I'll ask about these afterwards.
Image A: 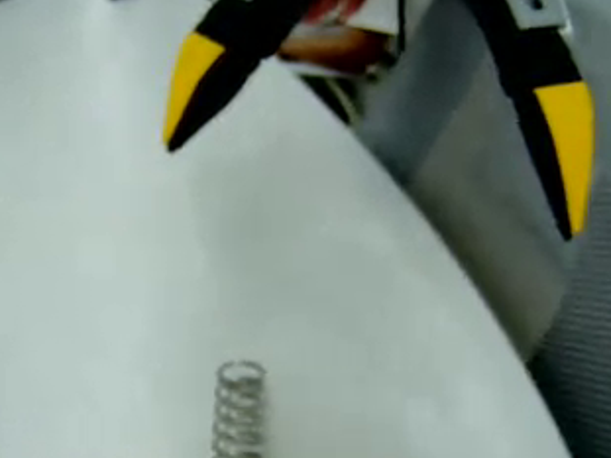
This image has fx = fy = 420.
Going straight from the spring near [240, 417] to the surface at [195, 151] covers 16.5 centimeters.
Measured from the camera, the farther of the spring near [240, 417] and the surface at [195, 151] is the surface at [195, 151].
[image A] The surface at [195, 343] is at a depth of 14.6 centimeters.
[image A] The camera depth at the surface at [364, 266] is 18.2 centimeters.
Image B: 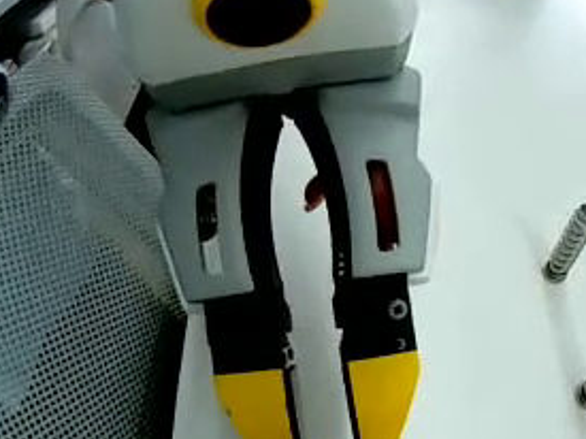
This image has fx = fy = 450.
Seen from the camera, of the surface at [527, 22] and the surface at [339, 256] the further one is the surface at [527, 22].
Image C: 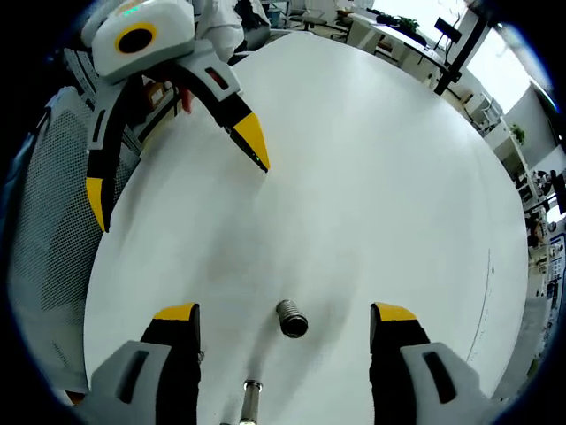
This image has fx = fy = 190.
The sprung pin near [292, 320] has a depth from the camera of 8.9 centimeters.
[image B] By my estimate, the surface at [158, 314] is 26.4 centimeters from the camera.
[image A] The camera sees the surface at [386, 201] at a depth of 21.7 centimeters.
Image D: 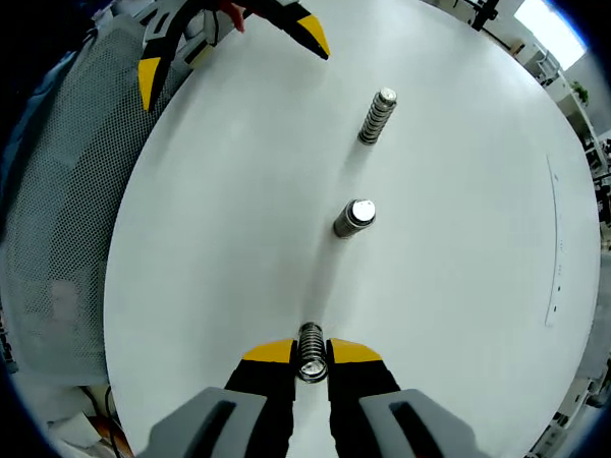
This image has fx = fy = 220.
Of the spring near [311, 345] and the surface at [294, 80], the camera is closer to the spring near [311, 345].
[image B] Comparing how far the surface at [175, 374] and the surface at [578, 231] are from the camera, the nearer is the surface at [578, 231].
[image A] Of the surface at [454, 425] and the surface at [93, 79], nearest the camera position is the surface at [454, 425].
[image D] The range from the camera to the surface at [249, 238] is 15.4 centimeters.
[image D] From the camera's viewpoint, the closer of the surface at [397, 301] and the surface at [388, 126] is the surface at [397, 301].
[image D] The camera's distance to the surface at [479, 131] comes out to 17.2 centimeters.
